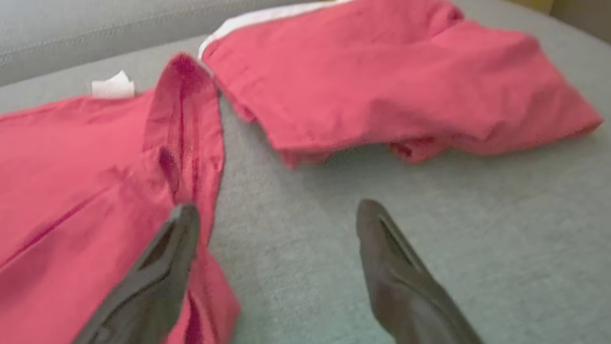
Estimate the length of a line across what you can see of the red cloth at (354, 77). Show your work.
Physical size ≈ 17.2 cm
Edge pixels: (222, 90), (548, 59)
Apparent size = √((548 − 222)² + (90 − 59)²) = 327 px
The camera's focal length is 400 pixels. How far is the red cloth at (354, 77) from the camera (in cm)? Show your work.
Distance from the camera = focal length × physical size ÷ apparent size = 400 × 17.2 ÷ 327 = 21.0 cm
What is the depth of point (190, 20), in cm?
51.5
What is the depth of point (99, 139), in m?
0.226
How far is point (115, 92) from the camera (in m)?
0.262
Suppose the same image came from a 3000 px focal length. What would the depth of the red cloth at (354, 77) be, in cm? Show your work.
Distance from the camera = focal length × physical size ÷ apparent size = 3000 × 17.2 ÷ 327 = 157.8 cm
